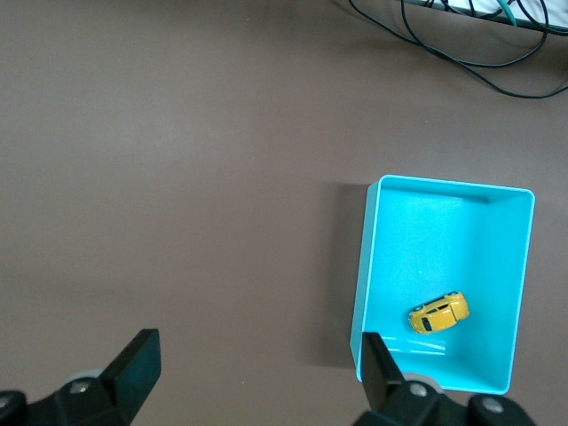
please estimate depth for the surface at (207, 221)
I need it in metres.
0.607 metres.
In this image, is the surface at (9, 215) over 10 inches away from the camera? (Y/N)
Y.
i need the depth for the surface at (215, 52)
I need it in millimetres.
595 millimetres.
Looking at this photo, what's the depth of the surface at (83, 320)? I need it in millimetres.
612 millimetres.
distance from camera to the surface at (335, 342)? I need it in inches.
24.4 inches.
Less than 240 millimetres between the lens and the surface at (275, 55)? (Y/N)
N.
